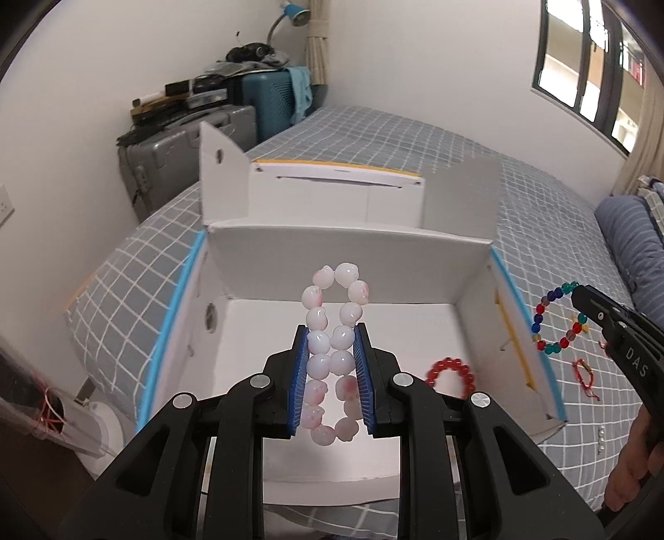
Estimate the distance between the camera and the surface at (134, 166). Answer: 49.9 centimetres
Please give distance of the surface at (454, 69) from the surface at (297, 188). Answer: 100.5 centimetres
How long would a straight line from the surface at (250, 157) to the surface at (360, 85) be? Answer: 73.2 centimetres
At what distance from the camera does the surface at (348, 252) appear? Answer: 26.8 centimetres
